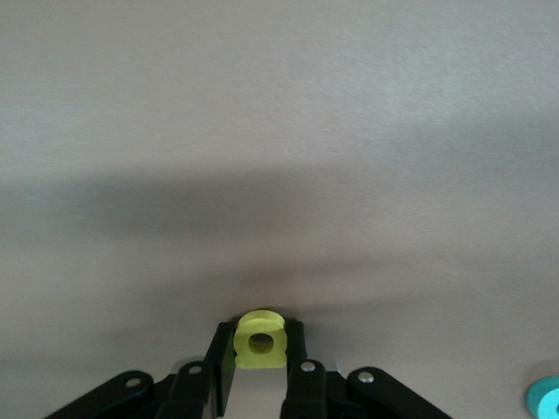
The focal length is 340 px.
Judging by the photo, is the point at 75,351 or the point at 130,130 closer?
the point at 130,130

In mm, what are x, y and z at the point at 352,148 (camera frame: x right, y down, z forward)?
(30, -28, 144)

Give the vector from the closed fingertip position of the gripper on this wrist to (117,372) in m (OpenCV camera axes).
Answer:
(-0.071, 0.016, 0.001)

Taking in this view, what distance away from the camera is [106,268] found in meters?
0.154

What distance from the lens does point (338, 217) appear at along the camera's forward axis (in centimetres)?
15.0

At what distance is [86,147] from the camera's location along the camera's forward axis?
5.65 inches

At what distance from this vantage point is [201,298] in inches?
6.21

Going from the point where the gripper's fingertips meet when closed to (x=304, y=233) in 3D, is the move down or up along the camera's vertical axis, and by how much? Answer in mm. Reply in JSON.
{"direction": "up", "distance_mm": 53}

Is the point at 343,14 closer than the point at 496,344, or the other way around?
the point at 343,14

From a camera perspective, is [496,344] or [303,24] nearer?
[303,24]

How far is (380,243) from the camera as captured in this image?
0.153m

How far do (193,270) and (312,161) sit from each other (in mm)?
73

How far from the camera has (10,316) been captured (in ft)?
0.522

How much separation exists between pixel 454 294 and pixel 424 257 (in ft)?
0.080

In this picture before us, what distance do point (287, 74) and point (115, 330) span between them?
0.464ft

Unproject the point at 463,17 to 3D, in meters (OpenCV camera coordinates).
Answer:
(0.072, -0.078, 0.134)

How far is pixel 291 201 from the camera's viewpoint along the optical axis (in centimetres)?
14.9

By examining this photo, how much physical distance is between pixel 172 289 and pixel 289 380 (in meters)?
0.073

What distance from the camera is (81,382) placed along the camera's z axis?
0.167 m

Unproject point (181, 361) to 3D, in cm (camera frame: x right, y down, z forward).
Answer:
(-4.9, 7.2, 16.4)

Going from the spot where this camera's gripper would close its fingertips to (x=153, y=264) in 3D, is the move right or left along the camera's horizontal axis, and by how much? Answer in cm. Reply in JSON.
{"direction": "left", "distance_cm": 4.9}

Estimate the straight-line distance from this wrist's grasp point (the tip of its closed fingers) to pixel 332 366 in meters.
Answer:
0.037

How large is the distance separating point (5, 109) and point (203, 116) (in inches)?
3.23

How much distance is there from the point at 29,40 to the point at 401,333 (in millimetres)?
205

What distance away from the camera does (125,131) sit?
142mm
